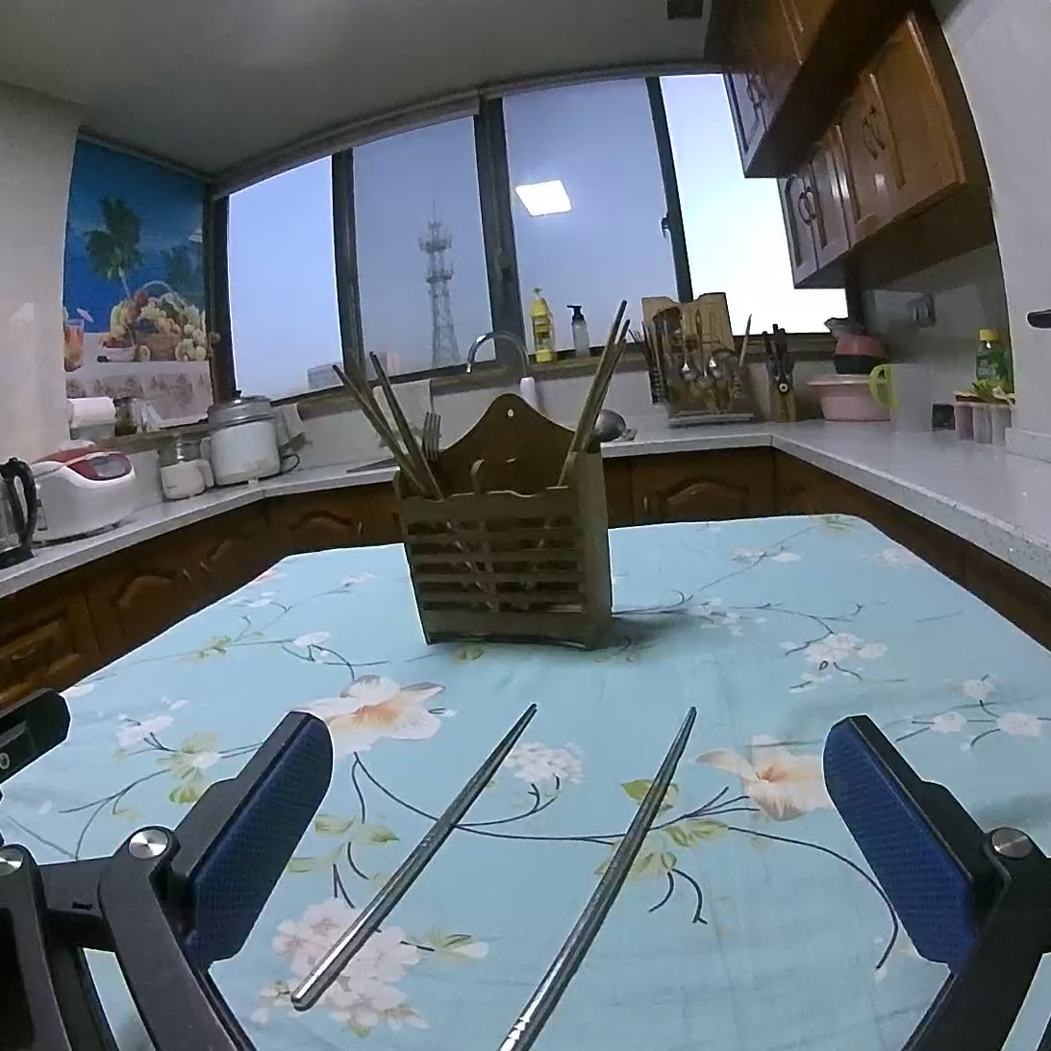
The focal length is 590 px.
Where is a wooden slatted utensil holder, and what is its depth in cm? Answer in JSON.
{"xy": [505, 556], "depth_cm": 42.7}
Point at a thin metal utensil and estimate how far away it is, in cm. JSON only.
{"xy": [586, 929], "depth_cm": 17.8}
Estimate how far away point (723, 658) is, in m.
0.377
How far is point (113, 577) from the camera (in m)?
1.013
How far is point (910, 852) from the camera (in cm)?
7.0
